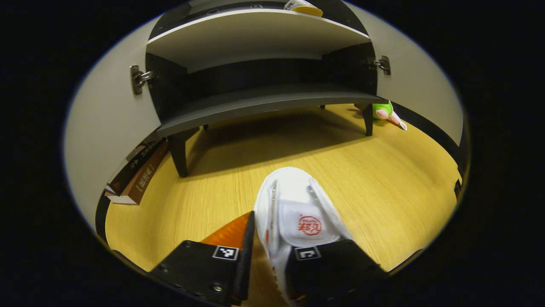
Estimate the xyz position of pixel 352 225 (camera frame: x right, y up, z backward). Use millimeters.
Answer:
(100, -98, -128)

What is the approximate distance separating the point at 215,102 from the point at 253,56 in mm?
265

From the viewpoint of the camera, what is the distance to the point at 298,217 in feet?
0.425

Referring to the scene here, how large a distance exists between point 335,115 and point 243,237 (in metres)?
0.475

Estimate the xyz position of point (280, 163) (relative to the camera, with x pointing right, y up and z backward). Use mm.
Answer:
(15, -14, -249)

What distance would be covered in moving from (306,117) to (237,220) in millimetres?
399

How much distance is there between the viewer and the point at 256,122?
420mm

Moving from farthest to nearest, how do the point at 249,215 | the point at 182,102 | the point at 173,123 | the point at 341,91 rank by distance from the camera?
the point at 182,102 > the point at 341,91 > the point at 173,123 > the point at 249,215

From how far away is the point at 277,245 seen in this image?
96mm

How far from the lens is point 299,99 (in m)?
0.184

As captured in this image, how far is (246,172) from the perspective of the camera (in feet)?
0.788

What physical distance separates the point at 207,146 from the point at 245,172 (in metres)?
0.162

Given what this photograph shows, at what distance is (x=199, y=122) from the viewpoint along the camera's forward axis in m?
0.167

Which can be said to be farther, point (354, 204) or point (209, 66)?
point (209, 66)

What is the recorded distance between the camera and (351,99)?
19.9cm

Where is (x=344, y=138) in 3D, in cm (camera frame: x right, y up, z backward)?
(17.5, 4.9, -29.4)

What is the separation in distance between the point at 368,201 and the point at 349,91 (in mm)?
270

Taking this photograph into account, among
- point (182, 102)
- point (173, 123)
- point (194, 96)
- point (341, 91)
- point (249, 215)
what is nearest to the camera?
point (249, 215)

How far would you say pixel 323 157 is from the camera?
24.7 centimetres

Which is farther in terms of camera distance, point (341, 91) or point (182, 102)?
point (182, 102)

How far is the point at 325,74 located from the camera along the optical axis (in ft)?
1.287

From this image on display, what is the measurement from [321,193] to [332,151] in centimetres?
13.5

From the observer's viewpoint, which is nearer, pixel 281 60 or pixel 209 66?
pixel 209 66
